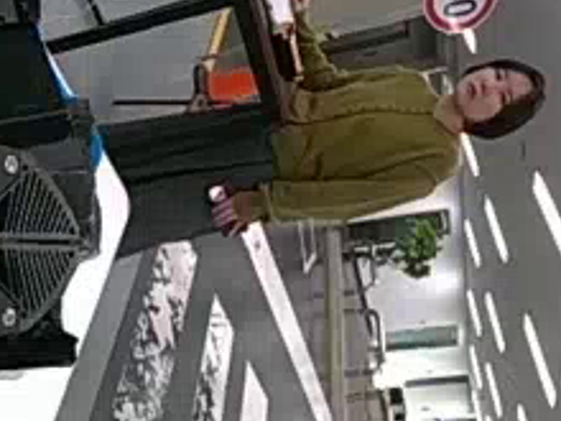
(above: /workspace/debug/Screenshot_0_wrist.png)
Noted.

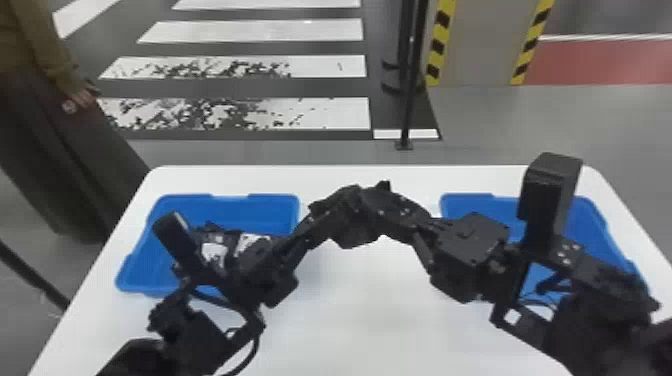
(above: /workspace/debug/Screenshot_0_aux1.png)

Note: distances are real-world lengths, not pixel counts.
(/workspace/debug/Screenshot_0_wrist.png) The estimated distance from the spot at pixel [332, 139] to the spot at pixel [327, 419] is 570 centimeters.
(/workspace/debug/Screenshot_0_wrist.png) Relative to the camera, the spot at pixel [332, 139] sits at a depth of 157 centimeters.
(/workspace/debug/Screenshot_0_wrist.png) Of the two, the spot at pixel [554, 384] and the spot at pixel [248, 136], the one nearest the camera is the spot at pixel [248, 136].
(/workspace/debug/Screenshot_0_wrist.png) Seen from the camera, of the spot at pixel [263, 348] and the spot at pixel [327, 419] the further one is the spot at pixel [327, 419].
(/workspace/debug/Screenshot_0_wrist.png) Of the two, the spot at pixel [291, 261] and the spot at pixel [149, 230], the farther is the spot at pixel [291, 261].
